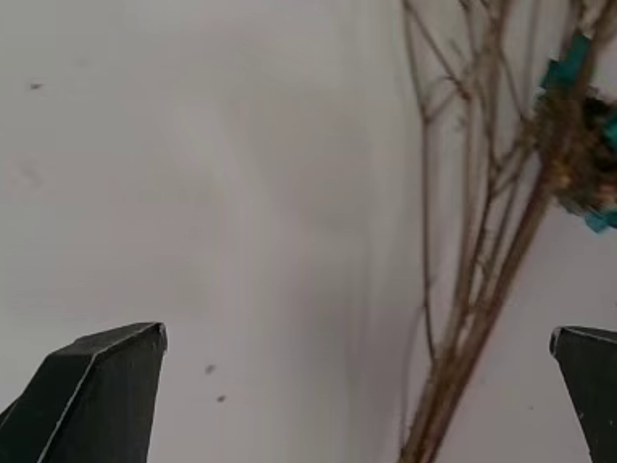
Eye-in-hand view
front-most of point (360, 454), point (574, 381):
point (574, 381)
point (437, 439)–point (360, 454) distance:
22 millimeters
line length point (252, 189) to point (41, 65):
68 millimeters
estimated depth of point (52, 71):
181 millimeters
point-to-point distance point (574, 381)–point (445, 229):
88 millimeters
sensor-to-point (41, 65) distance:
181 millimeters
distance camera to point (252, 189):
182 millimeters
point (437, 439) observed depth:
170 millimeters
